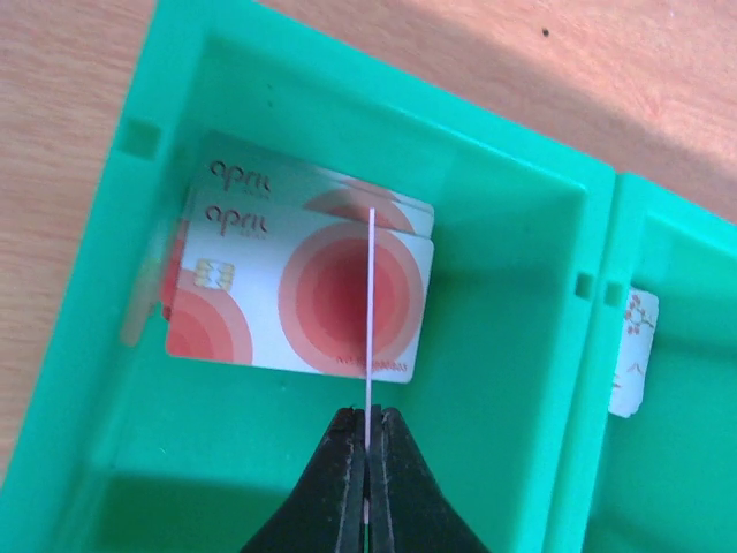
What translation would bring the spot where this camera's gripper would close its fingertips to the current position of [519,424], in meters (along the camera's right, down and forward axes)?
(0.041, 0.007, 0.025)

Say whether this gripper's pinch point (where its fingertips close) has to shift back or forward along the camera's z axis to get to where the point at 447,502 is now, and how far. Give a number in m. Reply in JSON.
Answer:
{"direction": "back", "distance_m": 0.037}

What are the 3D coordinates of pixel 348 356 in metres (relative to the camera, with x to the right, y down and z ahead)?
(-0.006, 0.029, 0.158)

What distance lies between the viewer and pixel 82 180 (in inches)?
5.86

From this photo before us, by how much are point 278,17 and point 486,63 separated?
0.140 meters

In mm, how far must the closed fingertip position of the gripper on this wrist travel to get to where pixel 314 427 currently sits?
85

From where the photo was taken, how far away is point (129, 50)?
15.4 cm

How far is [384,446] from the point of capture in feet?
0.248

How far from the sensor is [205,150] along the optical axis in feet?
0.462

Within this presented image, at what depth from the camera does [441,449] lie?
0.150 metres

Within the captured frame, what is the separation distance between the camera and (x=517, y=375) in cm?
12.6

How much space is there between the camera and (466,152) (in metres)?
0.116

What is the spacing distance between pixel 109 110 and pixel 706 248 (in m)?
0.201

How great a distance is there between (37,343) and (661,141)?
30.1 cm

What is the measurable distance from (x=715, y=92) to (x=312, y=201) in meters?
0.258

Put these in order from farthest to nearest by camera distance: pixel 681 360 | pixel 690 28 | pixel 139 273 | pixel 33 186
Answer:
pixel 690 28 > pixel 681 360 > pixel 33 186 > pixel 139 273

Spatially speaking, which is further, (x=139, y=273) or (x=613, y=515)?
(x=613, y=515)

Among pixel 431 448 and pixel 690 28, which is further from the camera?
pixel 690 28

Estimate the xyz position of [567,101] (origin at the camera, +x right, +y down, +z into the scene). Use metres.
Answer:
(0.100, -0.084, 0.221)

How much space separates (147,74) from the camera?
0.278ft

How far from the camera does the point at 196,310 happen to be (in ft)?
0.461

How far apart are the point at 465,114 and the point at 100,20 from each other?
5.12 inches

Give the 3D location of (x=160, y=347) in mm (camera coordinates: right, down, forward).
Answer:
(-70, 26, 155)

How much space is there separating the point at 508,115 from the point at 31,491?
0.212 m

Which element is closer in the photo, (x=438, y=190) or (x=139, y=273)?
(x=139, y=273)

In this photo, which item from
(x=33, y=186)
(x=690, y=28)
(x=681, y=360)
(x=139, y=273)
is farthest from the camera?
(x=690, y=28)

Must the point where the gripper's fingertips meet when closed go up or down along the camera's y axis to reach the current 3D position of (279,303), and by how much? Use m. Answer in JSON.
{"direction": "up", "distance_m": 0.024}
